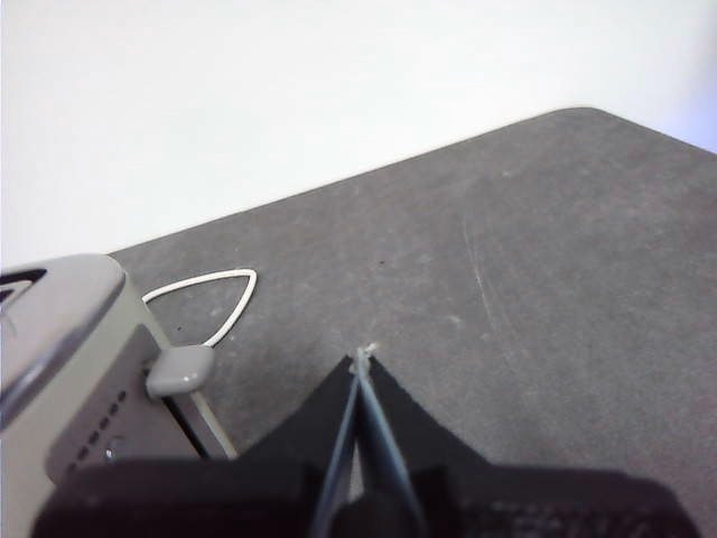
### Starting from the current fingertip position, how should the arm move in the gripper frame to reach the button at pixel (179, 371) (cm)?
8.7cm left / 5.9cm down / 8.8cm forward.

### displacement to the toaster at pixel (62, 371), fingertip origin, gripper axes
In cm, please.
11.9cm left / 3.7cm down / 5.5cm forward.

